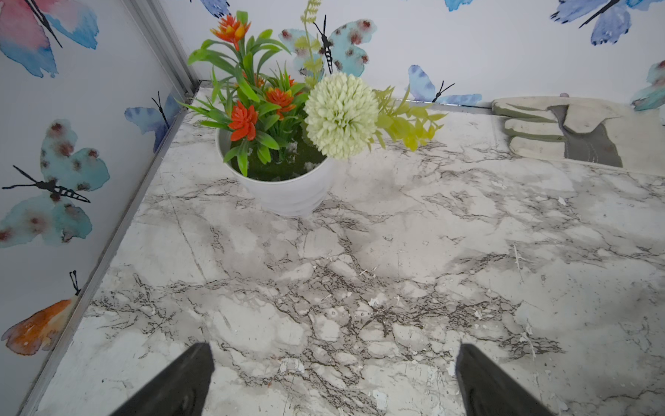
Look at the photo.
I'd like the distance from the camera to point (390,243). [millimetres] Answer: around 327 millimetres
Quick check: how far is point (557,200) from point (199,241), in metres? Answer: around 0.491 metres
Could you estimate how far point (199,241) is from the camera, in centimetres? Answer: around 32.9 centimetres
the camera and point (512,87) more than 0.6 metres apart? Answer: no
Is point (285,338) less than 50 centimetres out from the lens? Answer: yes
